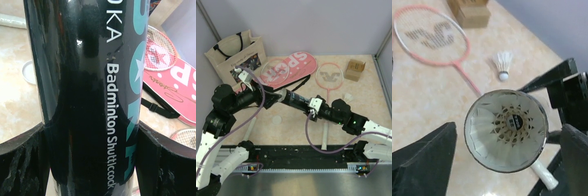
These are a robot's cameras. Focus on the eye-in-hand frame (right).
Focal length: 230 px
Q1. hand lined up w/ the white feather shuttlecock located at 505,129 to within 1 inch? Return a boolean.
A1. false

